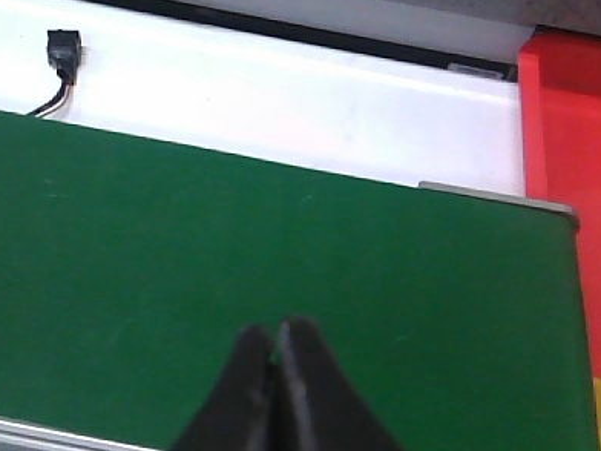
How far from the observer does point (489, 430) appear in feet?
0.994

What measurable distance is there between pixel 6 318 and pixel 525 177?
0.943ft

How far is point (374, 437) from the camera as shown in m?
0.082

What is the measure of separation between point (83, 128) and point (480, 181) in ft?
0.796

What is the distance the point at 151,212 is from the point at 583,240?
259 mm

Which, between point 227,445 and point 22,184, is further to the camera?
point 22,184

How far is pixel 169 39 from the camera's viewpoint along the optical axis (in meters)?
0.517

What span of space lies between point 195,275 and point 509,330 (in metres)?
0.136

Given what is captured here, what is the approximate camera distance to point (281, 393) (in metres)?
0.092

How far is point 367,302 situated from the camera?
329 millimetres

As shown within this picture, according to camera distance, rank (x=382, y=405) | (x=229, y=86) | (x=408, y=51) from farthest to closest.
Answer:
(x=408, y=51) > (x=229, y=86) > (x=382, y=405)

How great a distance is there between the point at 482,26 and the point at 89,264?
0.313 meters

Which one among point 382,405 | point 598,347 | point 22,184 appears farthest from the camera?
point 598,347

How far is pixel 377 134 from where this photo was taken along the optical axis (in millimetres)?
486

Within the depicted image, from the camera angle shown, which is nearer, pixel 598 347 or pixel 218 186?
pixel 218 186

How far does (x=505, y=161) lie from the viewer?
48.3cm

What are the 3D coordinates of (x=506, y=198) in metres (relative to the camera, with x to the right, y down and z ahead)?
(0.100, -0.013, 0.371)

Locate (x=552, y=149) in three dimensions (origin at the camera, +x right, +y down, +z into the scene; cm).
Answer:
(16.3, -4.9, 49.4)

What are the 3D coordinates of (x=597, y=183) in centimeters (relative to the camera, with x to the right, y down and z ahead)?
(18.6, -2.7, 48.2)

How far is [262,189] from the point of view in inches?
14.06

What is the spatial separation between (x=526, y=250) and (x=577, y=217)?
3.8cm

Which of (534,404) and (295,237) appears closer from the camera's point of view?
(534,404)

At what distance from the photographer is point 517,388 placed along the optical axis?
31.4cm
